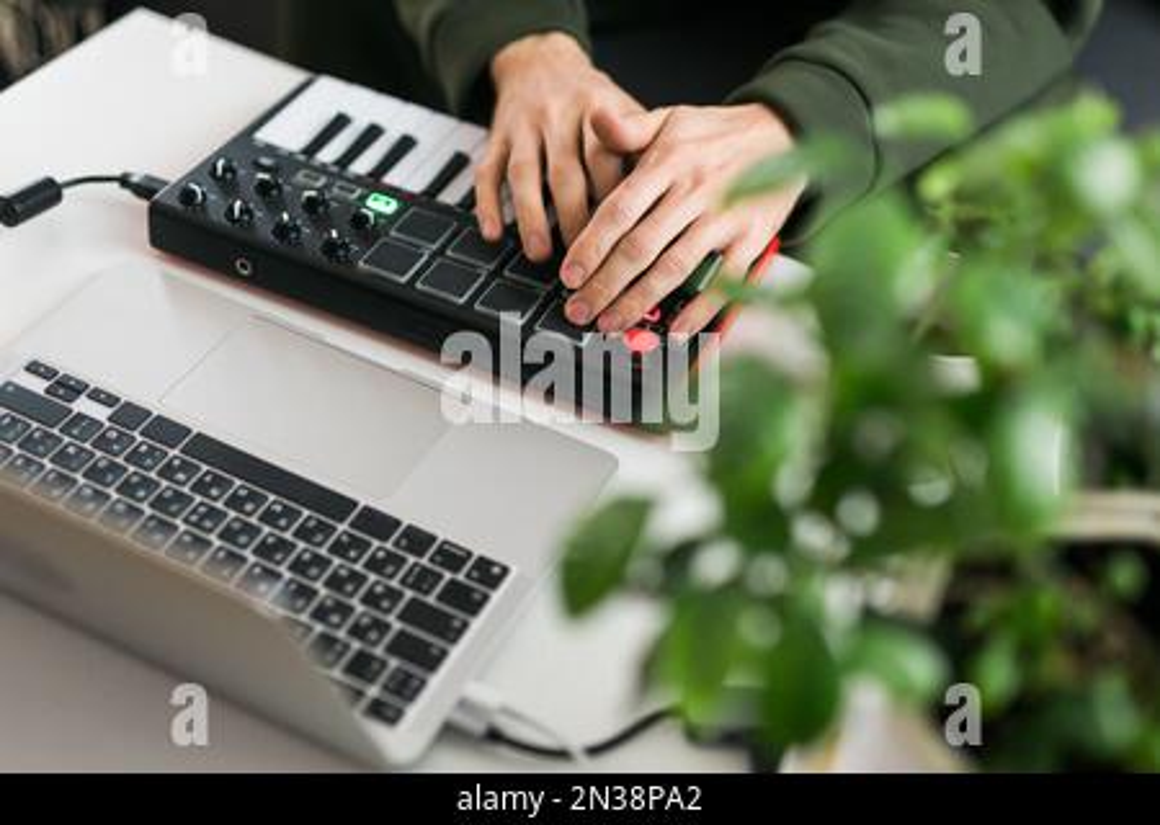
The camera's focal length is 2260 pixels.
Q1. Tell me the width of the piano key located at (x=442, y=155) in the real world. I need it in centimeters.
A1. About 1.8 centimetres

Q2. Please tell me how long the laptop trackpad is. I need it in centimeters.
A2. About 12.7 centimetres

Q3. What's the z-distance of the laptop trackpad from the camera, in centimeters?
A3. About 113.1 centimetres

